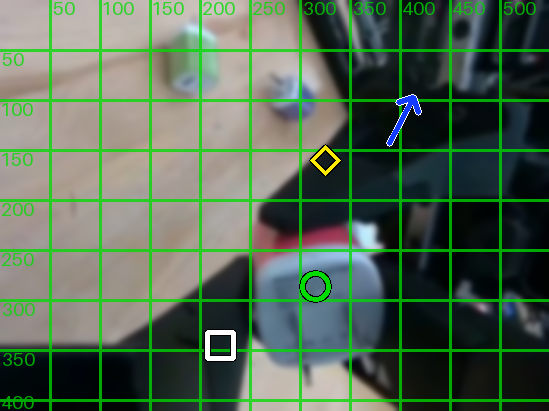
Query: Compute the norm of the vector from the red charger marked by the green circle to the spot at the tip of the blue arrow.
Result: approx. 7.7 centimeters
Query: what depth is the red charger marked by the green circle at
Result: approx. 8.5 centimeters
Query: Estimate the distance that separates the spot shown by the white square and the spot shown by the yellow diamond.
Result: approx. 6.7 centimeters
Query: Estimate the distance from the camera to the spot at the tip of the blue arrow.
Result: approx. 12.4 centimeters
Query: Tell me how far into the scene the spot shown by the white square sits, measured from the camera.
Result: approx. 6.7 centimeters
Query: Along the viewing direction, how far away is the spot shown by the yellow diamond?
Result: approx. 11.4 centimeters
